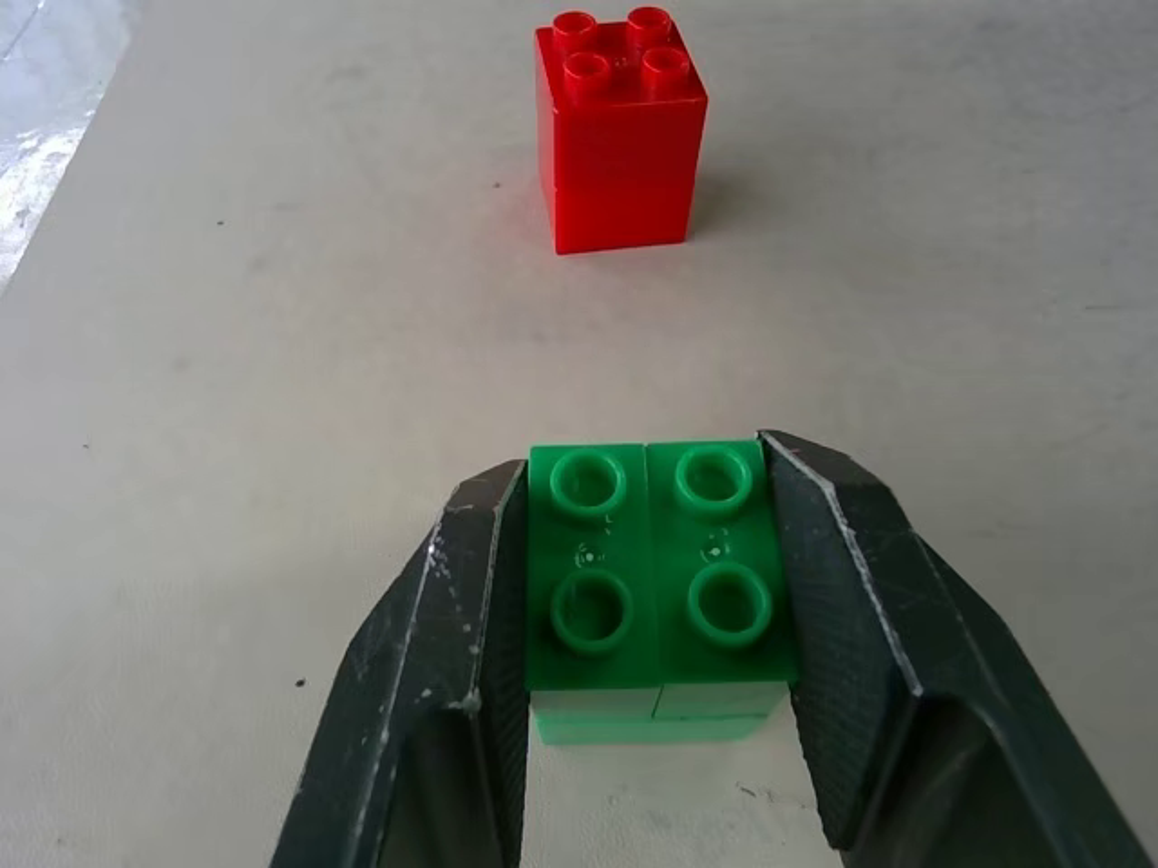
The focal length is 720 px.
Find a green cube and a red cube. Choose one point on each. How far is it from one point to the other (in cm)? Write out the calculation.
Green cube: pixel (654, 574), depth ≈ 8.7 cm
Red cube: pixel (616, 134), depth ≈ 14.3 cm
Difference in the image plane ≈ 7.8 cm
Depth difference = 14.3 - 8.7 = 5.6 cm
Total distance = √(difference in the image plane² + depth difference²) = √(7.8² + 5.6²) = 9.6 cm
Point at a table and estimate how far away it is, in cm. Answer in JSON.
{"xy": [272, 362], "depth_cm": 14.7}
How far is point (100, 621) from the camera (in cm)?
11.8
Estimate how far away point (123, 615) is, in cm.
11.9
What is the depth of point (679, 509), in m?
0.091
